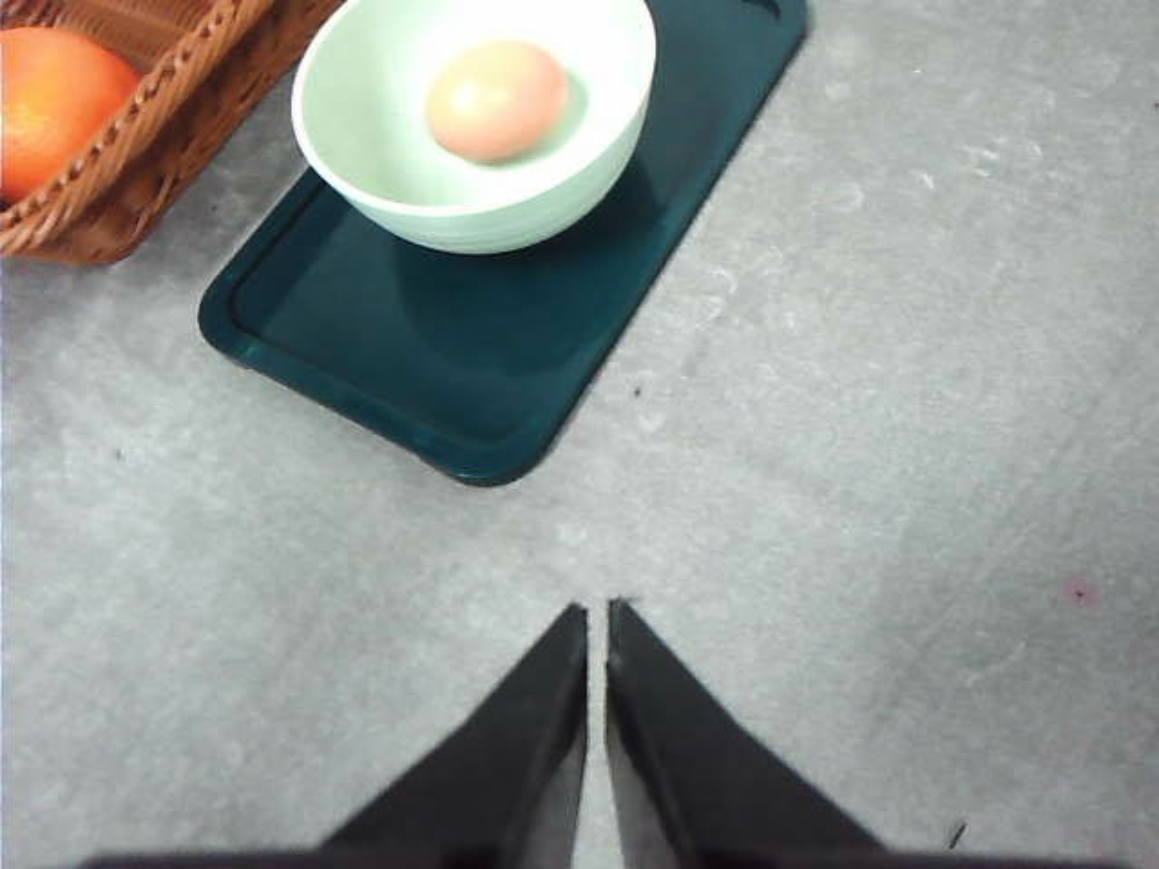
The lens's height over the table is 10.8 inches.
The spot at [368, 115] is 1.4 inches above the table.
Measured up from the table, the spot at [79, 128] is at 2.0 inches.
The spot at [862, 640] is 0.0 inches above the table.
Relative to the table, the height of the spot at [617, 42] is 1.8 inches.
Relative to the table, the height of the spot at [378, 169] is 1.2 inches.
